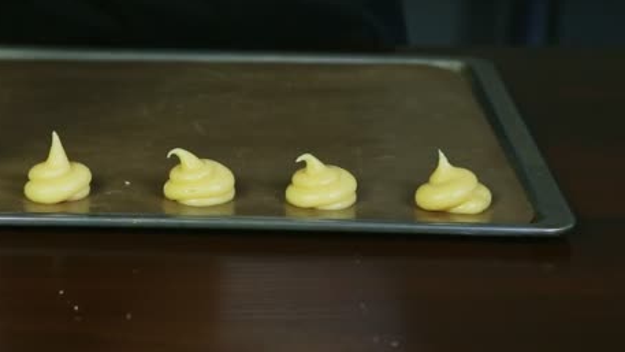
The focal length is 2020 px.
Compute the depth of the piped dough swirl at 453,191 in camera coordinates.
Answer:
113.6 cm
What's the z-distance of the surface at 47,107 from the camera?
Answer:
130.5 cm
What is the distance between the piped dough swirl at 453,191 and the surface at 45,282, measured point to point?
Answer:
23.8 cm
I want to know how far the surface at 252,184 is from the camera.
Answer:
117.9 cm
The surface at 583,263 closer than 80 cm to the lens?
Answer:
no
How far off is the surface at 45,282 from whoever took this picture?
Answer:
106.9 cm
